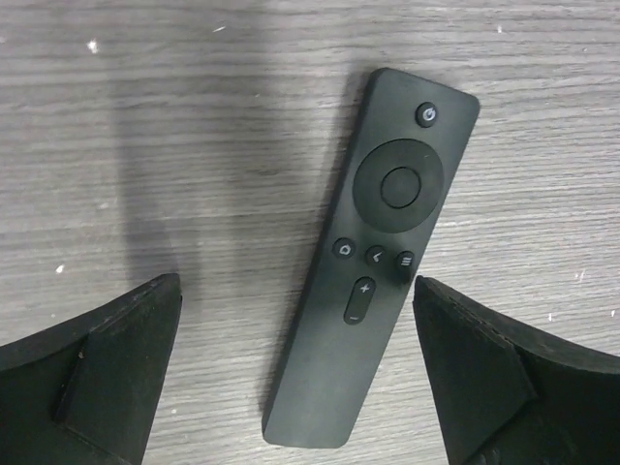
which is deeper point (164, 283) or point (579, 133) point (579, 133)
Can you tell how far point (398, 243) is from the camera? about 14.8 cm
Give me the direct distance from point (164, 283) to point (579, 133). about 16.2 cm
